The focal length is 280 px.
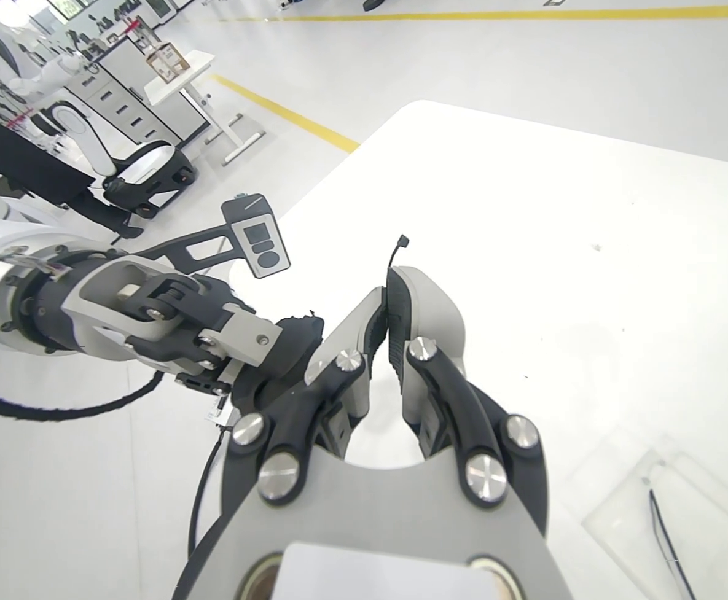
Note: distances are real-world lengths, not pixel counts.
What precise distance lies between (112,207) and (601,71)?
3750 mm

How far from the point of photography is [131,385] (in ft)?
5.710

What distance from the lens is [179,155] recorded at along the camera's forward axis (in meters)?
2.589

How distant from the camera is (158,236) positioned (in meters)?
2.484

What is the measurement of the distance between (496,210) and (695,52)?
1800 mm

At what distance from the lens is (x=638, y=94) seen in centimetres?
109.6

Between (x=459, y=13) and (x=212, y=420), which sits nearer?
(x=212, y=420)

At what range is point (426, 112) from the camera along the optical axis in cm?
56.7

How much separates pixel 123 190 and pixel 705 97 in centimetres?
372.8

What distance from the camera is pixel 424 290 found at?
0.104m

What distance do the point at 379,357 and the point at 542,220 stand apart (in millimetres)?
296

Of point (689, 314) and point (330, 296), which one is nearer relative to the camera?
point (689, 314)

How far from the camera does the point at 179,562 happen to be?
1.171 metres

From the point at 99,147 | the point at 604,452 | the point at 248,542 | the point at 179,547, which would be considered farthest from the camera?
the point at 99,147

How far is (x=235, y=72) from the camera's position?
12.266ft

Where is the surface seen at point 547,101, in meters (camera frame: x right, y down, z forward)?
(0.986, -1.068, 1.316)

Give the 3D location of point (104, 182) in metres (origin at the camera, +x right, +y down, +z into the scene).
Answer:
(-2.182, -1.007, 2.464)

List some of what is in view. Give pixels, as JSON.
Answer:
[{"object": "thin black plastic zip tie", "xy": [403, 240]}, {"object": "clear plastic bag", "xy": [657, 519]}]
